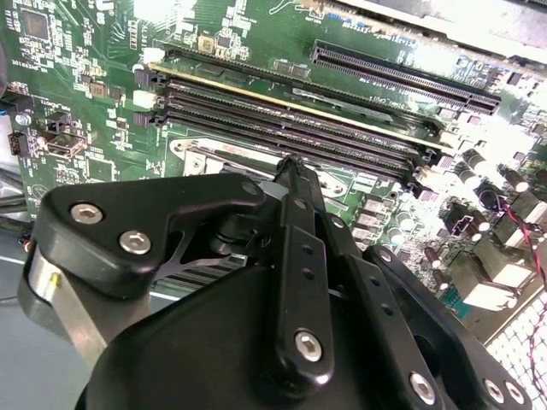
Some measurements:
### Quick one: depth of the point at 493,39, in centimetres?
I'd estimate 8.9 centimetres.

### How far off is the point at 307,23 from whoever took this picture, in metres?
0.153 metres.

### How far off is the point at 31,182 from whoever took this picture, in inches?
It's 8.4 inches away.

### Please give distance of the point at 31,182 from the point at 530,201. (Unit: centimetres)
approx 29.7 centimetres

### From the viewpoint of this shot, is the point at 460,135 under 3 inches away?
Nope.

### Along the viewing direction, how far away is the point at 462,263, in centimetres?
Close to 21.3 centimetres.

